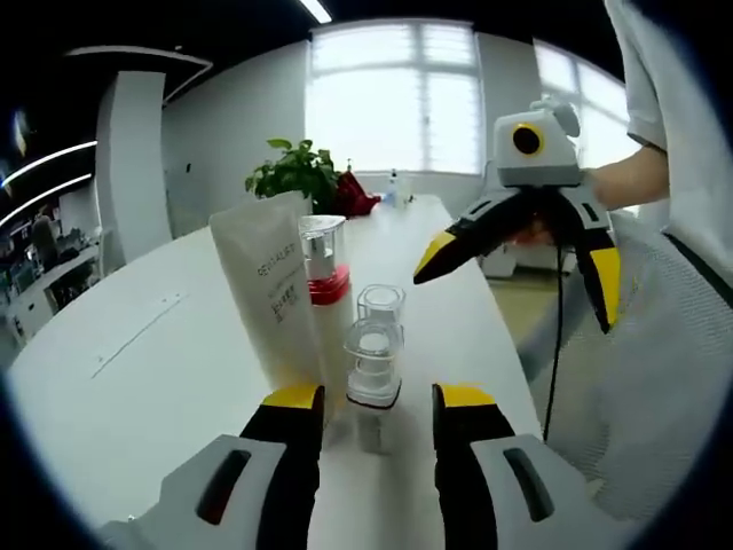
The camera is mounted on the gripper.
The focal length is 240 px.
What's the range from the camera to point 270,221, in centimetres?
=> Approx. 10.0 cm.
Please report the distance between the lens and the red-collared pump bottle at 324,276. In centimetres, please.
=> Approx. 15.4 cm.
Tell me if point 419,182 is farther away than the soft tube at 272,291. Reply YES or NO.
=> YES.
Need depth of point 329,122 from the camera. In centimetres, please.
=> Approx. 211.5 cm.
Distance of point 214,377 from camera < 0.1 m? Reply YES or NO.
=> NO.
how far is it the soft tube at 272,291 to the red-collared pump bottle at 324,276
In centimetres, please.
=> Approx. 5.5 cm.
